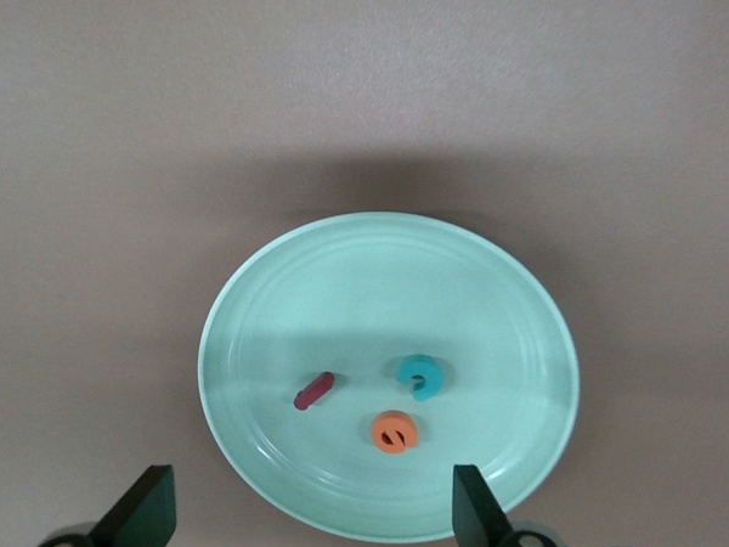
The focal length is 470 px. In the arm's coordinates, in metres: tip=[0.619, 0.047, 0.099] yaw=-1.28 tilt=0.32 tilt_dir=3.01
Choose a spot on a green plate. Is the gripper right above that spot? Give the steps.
Green plate: pixel (350, 294)
Spot straight below the gripper: (351, 340)
Offset right in the image ≈ 0.000 m
Offset up in the image ≈ 0.026 m
Image right, in the arm's axes = (cos(yaw), sin(yaw)) = (cos(-1.28), sin(-1.28)) = (0.287, -0.958)
Image up, in the arm's axes = (-sin(yaw), cos(yaw)) = (0.958, 0.287)
Move = offset right × image right + offset up × image up = 0.000 × (0.287, -0.958) + 0.026 × (0.958, 0.287) = (0.025, 0.007) m
New position = tip + move = (0.619, 0.047) + (0.025, 0.007) = (0.644, 0.054) m
Distance to move = √(0.025² + 0.007²) = 0.026 m
Lined up (within 0.02 m)? 0.026 ≥ 0.02, so no
